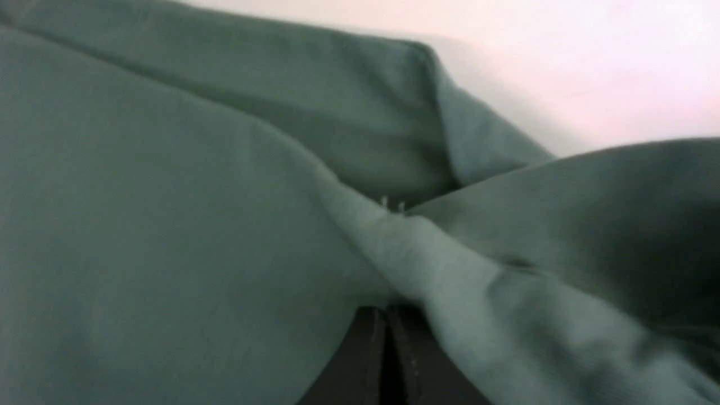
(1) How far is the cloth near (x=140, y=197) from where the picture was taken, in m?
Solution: 0.184 m.
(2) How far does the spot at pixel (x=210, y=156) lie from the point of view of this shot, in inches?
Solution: 7.2 in.
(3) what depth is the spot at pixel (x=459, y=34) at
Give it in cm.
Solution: 17.1 cm.
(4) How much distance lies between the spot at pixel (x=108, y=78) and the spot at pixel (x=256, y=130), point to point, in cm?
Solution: 7.3 cm.
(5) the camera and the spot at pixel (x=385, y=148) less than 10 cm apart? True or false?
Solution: False.
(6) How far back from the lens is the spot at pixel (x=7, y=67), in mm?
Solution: 210 mm.
